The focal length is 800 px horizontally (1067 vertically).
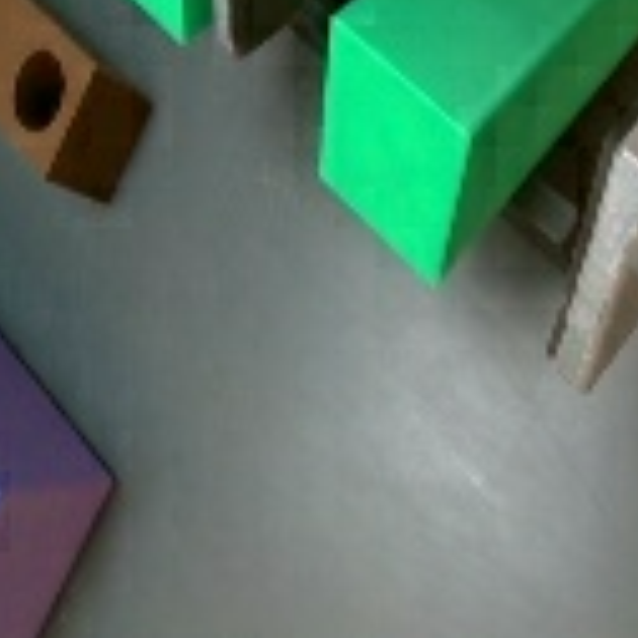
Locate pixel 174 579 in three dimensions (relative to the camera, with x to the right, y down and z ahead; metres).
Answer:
(-0.044, 0.060, 0.247)

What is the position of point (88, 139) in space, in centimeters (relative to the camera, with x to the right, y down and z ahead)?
(-7.0, -4.1, 24.5)

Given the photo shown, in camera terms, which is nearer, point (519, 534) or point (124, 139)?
point (519, 534)

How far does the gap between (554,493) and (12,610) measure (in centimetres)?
15.9

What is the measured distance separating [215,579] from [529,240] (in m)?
0.120

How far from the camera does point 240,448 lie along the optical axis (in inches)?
9.52

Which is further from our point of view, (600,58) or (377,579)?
(377,579)

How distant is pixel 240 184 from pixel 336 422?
2.51 inches

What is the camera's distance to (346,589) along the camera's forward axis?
227 millimetres

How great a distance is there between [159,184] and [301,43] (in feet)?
0.189

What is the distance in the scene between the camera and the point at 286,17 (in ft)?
0.561

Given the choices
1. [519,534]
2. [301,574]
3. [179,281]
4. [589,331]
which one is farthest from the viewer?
[179,281]

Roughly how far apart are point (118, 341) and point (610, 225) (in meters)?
0.186

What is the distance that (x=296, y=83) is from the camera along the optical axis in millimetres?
244

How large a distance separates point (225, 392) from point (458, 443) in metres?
0.073

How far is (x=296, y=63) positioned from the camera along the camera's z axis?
0.245 meters

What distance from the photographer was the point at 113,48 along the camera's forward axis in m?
0.270

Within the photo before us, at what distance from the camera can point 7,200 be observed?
282mm

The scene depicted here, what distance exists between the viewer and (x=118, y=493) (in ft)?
0.841

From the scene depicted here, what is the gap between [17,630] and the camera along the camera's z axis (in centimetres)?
24.8

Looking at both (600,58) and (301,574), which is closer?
(600,58)

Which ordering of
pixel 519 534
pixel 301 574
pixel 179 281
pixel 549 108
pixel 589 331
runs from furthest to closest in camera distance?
pixel 179 281, pixel 301 574, pixel 519 534, pixel 549 108, pixel 589 331

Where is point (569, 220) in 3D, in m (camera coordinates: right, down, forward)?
(0.053, -0.016, 0.165)
